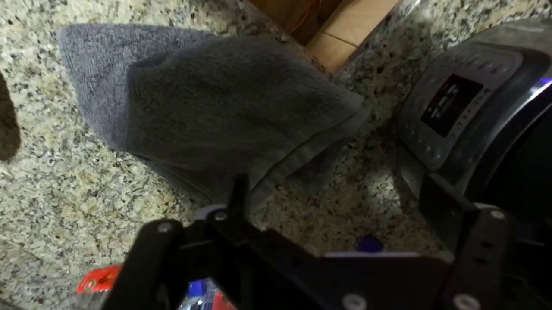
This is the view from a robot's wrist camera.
Seen from the camera, the grey towel at 224,103 lies at a depth of 313 mm.
Seen from the camera, of the point at 469,121 and the point at 128,76 the further one is the point at 128,76.
The camera is separated from the point at 239,129 by 336 mm.
The depth of the point at 479,262 is 85 mm.
The camera is separated from the point at 318,288 by 73 mm.
